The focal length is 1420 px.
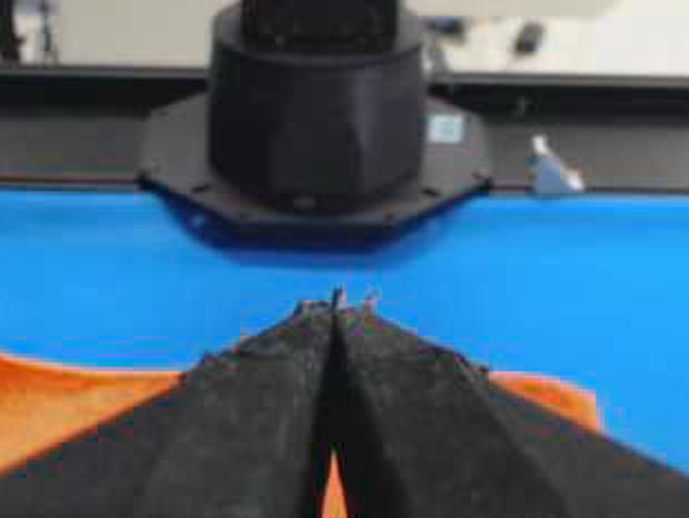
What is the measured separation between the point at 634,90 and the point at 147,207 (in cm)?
36.0

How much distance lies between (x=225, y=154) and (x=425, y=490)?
75.1 centimetres

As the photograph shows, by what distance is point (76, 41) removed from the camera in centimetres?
140.6

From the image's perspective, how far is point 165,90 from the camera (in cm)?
98.0

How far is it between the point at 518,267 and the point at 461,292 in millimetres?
43

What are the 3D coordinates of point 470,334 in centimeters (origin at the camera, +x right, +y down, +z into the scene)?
(6.3, 3.8, 71.3)

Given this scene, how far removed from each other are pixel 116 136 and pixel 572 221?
0.311 m

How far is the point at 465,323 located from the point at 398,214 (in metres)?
0.106

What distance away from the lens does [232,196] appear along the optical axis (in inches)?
32.36

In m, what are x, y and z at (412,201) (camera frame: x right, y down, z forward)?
(0.039, -0.033, 0.820)

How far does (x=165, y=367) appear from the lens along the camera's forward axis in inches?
26.57

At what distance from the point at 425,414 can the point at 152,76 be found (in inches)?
35.21

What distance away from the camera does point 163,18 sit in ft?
4.587

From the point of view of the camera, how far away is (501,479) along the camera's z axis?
0.093m

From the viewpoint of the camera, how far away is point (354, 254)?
783mm

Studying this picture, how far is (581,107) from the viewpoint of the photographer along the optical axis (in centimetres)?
98.1

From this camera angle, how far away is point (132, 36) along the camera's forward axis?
140.6 cm

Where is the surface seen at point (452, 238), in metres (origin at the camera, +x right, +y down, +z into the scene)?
(0.061, -0.011, 0.801)
